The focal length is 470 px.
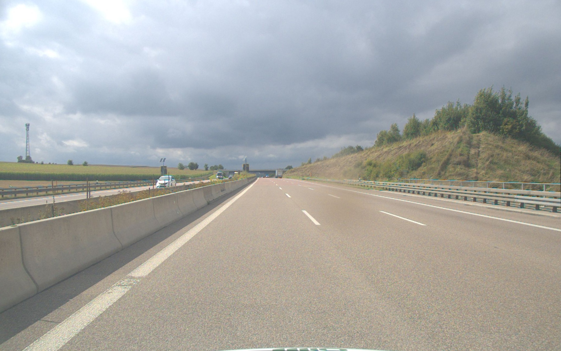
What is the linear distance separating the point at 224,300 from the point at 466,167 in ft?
174

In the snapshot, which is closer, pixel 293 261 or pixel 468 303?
pixel 468 303

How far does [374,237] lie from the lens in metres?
12.0

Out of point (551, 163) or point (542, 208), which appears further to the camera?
point (551, 163)

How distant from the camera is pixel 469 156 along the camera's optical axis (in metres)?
56.2

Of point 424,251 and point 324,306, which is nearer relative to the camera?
point 324,306

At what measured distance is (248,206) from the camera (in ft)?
74.8

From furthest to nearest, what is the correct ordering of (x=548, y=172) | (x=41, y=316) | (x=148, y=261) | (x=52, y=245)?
1. (x=548, y=172)
2. (x=148, y=261)
3. (x=52, y=245)
4. (x=41, y=316)

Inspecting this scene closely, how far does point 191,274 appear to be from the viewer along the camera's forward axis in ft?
23.7

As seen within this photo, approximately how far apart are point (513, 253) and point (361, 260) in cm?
349

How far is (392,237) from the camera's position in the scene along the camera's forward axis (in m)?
12.0

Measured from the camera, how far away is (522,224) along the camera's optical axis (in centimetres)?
1606

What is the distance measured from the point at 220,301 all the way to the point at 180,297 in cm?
53

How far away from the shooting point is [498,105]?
2582 inches

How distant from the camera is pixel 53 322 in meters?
4.85

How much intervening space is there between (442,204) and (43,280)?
23762 mm

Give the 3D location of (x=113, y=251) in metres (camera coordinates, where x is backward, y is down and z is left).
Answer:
(-8.79, 1.39, 3.19)

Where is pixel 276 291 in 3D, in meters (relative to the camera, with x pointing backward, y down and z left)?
(-6.21, 1.49, 0.11)

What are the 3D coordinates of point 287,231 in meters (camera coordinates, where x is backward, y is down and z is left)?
(-13.01, 1.54, -0.05)

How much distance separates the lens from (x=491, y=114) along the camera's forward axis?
64232 millimetres

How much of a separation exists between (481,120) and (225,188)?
4390cm

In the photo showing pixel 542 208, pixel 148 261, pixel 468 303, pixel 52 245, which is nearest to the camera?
pixel 468 303

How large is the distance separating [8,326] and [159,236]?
672 centimetres
